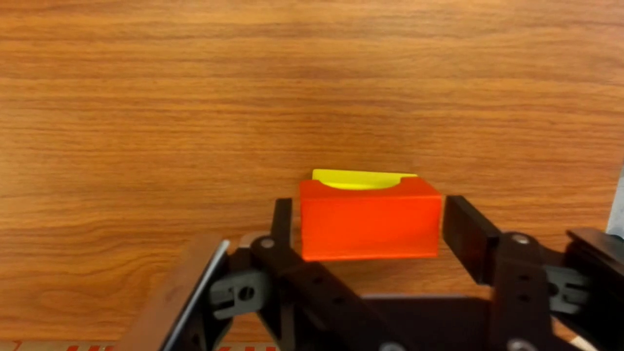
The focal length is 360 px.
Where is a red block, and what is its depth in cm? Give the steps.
Pixel: (371, 226)
Edges: (301, 220), (439, 216)
Size in pixels = sqrt((439 - 301)^2 + (220 - 216)^2) = 138 px
Physical size ≈ 6.0 cm
Distance from the camera = focal length * physical size / size in pixels = 360 * 6.0 / 138 = 15.7 cm
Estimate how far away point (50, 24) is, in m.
0.190
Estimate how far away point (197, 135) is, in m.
0.207
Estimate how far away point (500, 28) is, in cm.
19.3
